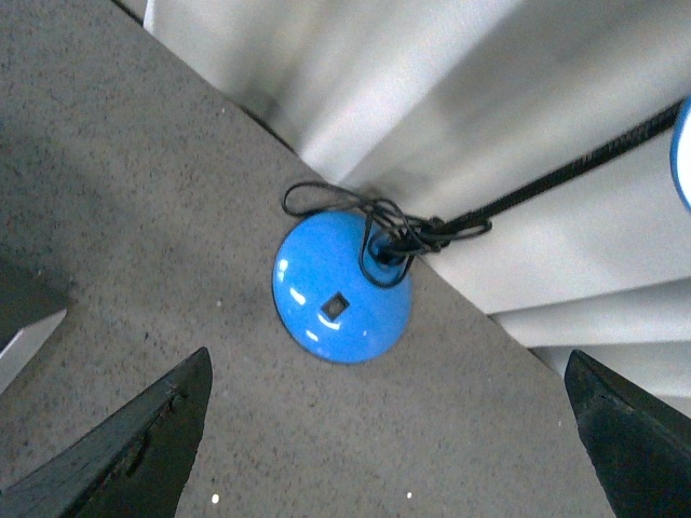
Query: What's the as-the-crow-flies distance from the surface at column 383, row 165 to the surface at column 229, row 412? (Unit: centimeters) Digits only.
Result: 23.2
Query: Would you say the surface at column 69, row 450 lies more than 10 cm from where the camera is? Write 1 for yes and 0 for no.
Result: 0
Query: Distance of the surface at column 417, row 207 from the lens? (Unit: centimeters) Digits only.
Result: 42.5
